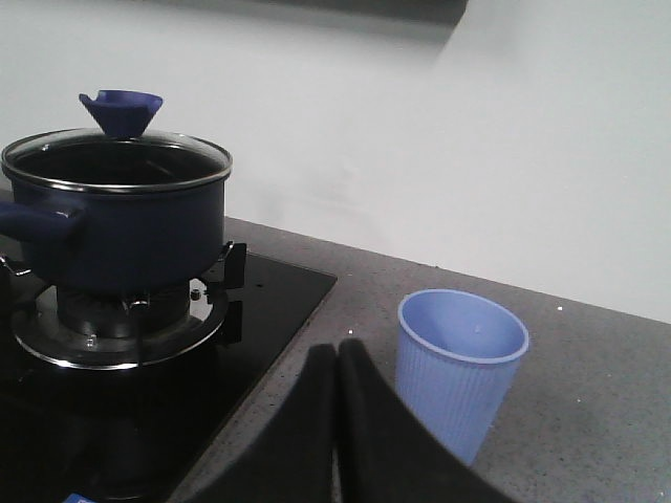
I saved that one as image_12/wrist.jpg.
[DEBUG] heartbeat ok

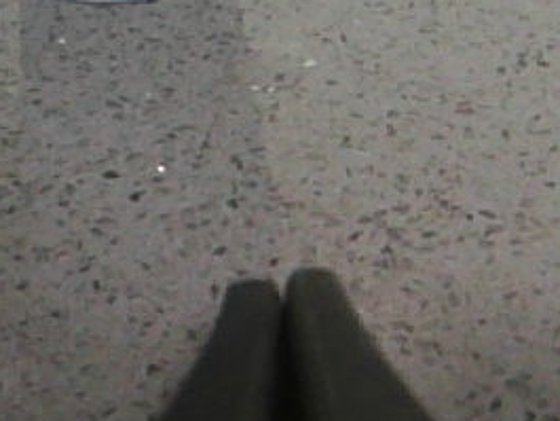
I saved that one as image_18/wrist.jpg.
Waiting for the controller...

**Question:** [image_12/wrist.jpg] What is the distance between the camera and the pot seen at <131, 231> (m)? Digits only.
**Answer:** 0.351

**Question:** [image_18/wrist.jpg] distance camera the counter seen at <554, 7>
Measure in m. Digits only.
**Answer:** 0.251

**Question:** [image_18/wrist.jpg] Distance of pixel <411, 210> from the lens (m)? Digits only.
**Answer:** 0.196

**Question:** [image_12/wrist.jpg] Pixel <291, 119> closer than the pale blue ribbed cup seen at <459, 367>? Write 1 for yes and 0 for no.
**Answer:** 0

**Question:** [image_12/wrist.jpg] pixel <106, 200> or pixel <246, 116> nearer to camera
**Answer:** pixel <106, 200>

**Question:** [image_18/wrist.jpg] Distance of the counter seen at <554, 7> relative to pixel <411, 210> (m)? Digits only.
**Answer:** 0.085

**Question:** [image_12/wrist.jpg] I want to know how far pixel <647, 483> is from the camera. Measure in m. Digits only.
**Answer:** 0.362

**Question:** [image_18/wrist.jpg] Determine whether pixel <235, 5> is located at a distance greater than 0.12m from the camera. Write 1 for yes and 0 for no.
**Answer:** 1

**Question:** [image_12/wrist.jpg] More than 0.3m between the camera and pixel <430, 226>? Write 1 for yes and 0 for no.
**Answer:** 1

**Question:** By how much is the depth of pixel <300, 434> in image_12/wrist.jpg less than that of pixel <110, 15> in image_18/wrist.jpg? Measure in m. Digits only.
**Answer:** 0.172

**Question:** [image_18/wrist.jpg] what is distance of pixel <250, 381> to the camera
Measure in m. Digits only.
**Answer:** 0.092

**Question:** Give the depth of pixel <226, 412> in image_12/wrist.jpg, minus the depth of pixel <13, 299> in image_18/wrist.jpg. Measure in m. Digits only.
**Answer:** 0.192

